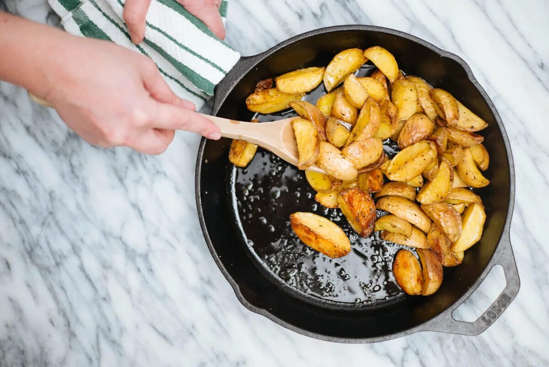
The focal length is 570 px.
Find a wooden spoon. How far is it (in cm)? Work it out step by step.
Position in the image: (252, 134)
Opposite edges: (30, 95), (323, 172)
Apparent size = √((323 - 30)² + (172 - 95)²) = 303 px
Real size ≈ 29.1 cm
Depth = focal length × real size / apparent size = 570 × 29.1 / 303 = 54.7 cm
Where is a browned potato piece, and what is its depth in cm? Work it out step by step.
Position in the image: (320, 234)
Opposite edges: (290, 215), (349, 251)
Apparent size = √((349 - 290)² + (251 - 215)²) = 69 px
Real size ≈ 6.9 cm
Depth = focal length × real size / apparent size = 570 × 6.9 / 69 = 57.0 cm
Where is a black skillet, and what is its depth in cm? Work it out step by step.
Position in the image: (285, 192)
Opposite edges: (215, 106), (487, 326)
Apparent size = √((487 - 215)² + (326 - 106)²) = 350 px
Real size ≈ 35.9 cm
Depth = focal length × real size / apparent size = 570 × 35.9 / 350 = 58.5 cm
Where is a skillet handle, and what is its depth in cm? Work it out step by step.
Position in the image: (494, 307)
Opposite edges: (453, 333), (515, 262)
Apparent size = √((515 - 453)² + (333 - 262)²) = 94 px
Real size ≈ 8.6 cm
Depth = focal length × real size / apparent size = 570 × 8.6 / 94 = 52.1 cm
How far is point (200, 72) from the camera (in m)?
0.551
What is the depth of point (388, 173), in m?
0.553
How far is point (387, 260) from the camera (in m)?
0.589
